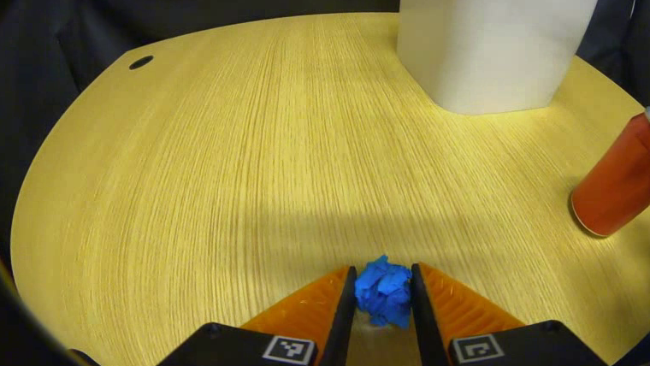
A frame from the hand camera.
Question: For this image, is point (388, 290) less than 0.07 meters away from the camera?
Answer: No.

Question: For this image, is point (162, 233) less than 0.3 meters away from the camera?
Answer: Yes.

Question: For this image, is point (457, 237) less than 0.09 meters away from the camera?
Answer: No.

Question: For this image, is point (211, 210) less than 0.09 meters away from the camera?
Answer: No.

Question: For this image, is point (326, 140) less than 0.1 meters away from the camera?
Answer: No.

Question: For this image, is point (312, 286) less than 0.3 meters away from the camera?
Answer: Yes.

